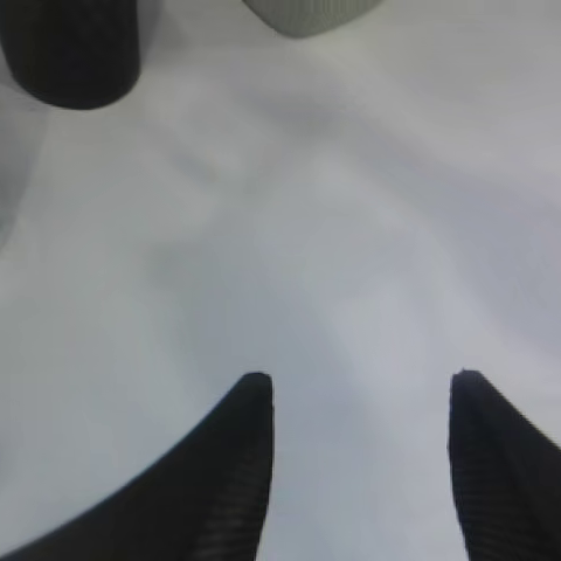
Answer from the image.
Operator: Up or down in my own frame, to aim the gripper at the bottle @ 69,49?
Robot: Up.
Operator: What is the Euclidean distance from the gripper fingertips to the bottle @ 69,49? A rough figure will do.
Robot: Approx. 30 centimeters.
